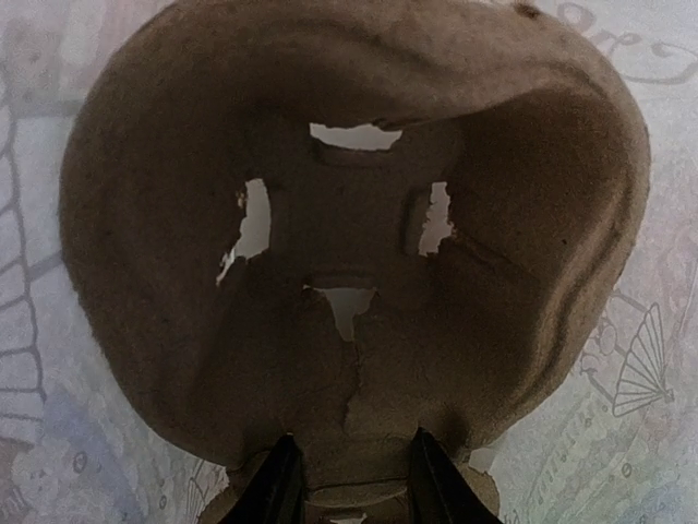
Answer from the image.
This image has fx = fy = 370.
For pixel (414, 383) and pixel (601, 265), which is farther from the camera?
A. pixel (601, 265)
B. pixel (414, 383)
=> B.
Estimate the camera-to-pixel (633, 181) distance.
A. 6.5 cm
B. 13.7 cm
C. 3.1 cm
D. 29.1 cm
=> A.
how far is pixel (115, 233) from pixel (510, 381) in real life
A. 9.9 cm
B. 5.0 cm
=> A.
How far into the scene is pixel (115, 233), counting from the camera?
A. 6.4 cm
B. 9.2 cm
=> A.
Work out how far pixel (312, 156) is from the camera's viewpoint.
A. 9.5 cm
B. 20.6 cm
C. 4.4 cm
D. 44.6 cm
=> A.
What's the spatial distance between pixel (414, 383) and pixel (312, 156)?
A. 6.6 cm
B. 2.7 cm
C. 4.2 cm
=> A.
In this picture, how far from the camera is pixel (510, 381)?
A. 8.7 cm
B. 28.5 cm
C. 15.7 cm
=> A.
